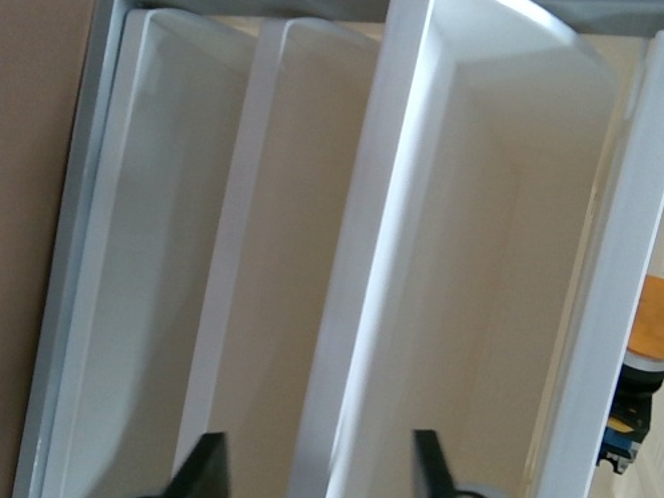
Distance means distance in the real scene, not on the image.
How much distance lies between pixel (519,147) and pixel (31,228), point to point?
25.9cm
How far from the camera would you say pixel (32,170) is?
21.6cm
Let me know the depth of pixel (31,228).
22.1cm
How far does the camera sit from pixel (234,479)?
22.7cm
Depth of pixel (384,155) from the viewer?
14.1cm
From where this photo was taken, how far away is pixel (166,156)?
24.3cm
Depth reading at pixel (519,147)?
30.8cm
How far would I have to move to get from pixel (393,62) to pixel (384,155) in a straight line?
2.5cm
